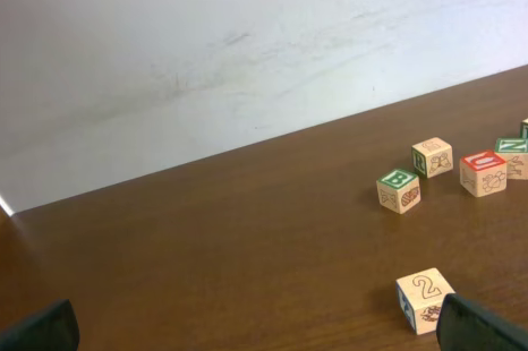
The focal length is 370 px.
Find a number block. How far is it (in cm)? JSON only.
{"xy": [432, 152], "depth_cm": 39.2}
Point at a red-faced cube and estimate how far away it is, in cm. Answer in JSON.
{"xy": [482, 167], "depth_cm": 34.5}
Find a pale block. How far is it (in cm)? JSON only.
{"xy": [399, 185], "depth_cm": 36.1}
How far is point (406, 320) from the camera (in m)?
0.272
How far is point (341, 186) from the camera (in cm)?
44.6
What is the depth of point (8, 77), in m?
0.580
